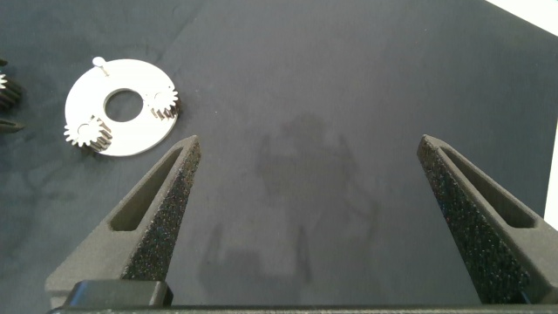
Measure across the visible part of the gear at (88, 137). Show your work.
Physical span ≈ 3.3 cm
Opposite edges: (83, 123), (93, 150)
Span in pixels = sqrt((93 - 83)^2 + (150 - 123)^2) = 29 px
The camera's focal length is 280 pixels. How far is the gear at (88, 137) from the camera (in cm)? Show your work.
Distance from the camera = focal length * physical span / span in pixels = 280 * 3.3 / 29 = 31.9 cm
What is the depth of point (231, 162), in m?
0.376
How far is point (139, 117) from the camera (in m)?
0.369
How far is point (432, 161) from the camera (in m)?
0.115
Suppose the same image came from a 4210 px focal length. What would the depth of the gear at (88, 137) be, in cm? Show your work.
Distance from the camera = focal length * physical span / span in pixels = 4210 * 3.3 / 29 = 479.1 cm
